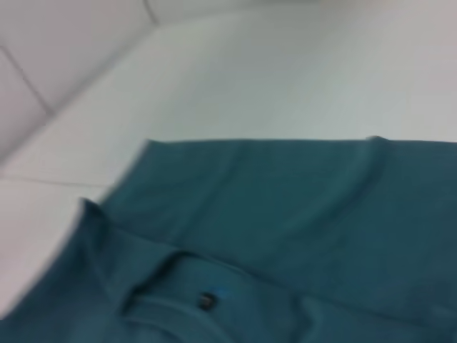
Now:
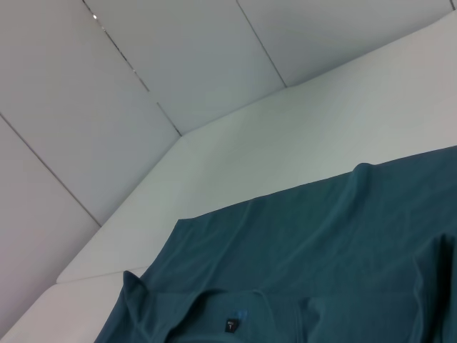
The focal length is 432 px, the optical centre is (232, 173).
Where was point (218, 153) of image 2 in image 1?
[199, 64]
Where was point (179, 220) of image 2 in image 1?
[147, 140]
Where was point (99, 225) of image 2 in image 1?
[50, 112]
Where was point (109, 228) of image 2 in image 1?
[61, 122]
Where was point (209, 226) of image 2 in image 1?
[184, 159]
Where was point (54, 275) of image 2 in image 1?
out of view
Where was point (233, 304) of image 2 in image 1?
[210, 274]
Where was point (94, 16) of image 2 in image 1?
out of view
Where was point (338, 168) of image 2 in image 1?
[343, 130]
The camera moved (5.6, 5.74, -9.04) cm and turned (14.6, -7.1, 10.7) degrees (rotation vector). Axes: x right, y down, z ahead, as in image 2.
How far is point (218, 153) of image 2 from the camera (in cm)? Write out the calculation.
In image 1: (199, 64)
Lens distortion: small
With the camera's turn undone = (199, 64) rotated by (-14.6, 7.1, -10.7) degrees = (244, 179)
Disparity in x = 244 - 218 = 26 px
Pixels from centre = 244 - 232 = 12 px
Depth = (focal length · move right - pixels from centre · move ahead) / disparity = (432 · 5.6 - 12 · (-9.04)) / 26 = (2419.2 - (-108.48)) / 26 = 2527.68 / 26 = 97.2 cm
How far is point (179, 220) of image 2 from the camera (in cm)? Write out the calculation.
In image 1: (147, 140)
Lens distortion: small
With the camera's turn undone = (147, 140) rotated by (-14.6, 7.1, -10.7) degrees = (206, 262)
Disparity in y = 262 - 220 = 42 px
Pixels from centre = 262 - 173 = 89 px
Depth = (focal length · move down - pixels from centre · move ahead) / disparity = (432 · 5.74 - 89 · (-9.04)) / 42 = (2479.68 - (-804.56)) / 42 = 3284.24 / 42 = 78.2 cm
